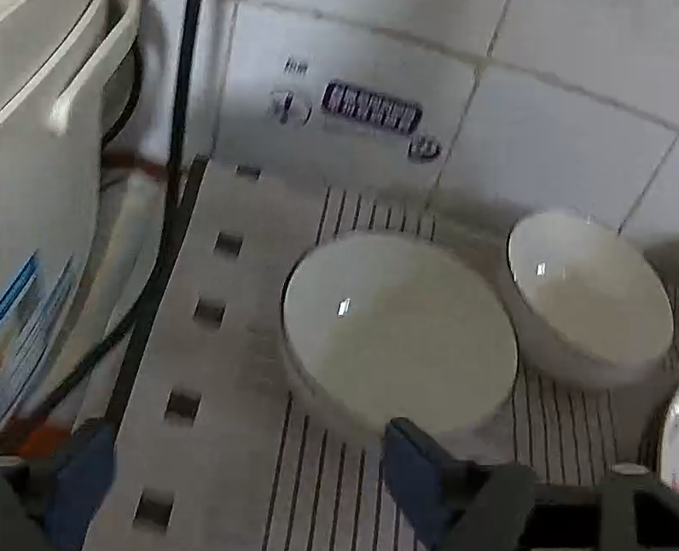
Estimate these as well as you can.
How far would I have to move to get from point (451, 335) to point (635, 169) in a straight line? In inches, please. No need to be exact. As the crow flies, point (451, 335) to point (635, 169) is 7 inches.
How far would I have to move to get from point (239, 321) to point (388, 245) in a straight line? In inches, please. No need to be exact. As the crow flies, point (239, 321) to point (388, 245) is 4 inches.
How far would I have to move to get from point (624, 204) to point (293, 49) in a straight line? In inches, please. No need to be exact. As the crow flies, point (624, 204) to point (293, 49) is 10 inches.
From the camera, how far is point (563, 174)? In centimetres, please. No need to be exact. Along the camera's viewing axis, point (563, 174) is 40 centimetres out.
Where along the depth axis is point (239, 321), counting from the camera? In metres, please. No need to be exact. The camera is separated from point (239, 321) by 0.33 metres.
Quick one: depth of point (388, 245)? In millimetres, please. From the lens, point (388, 245) is about 344 millimetres away.
